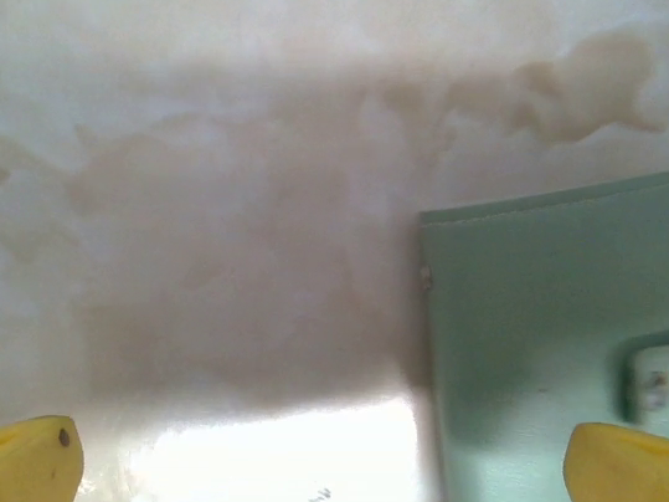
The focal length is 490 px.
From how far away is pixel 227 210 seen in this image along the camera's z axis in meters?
0.11

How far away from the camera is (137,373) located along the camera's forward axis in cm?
11.2

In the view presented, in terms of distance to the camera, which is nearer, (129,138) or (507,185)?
(129,138)

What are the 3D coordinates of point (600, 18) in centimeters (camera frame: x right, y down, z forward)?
(6.9, -6.0, 13.0)

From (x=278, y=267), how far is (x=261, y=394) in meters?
0.03

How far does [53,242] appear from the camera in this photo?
0.10 meters

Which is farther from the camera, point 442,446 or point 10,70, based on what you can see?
point 442,446

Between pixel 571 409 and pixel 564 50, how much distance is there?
0.296 feet

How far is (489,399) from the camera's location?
116 millimetres

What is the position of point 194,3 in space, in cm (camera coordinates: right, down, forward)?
(-3.1, -5.4, 10.7)

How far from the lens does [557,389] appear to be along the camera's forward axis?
0.12 metres

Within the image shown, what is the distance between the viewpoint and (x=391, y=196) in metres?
0.12

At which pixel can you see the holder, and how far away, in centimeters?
[551,338], 11.6 centimeters

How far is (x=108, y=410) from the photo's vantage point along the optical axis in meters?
0.11

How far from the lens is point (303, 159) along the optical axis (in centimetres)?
11.6

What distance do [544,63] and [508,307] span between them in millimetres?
64

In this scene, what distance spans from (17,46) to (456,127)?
0.10 metres
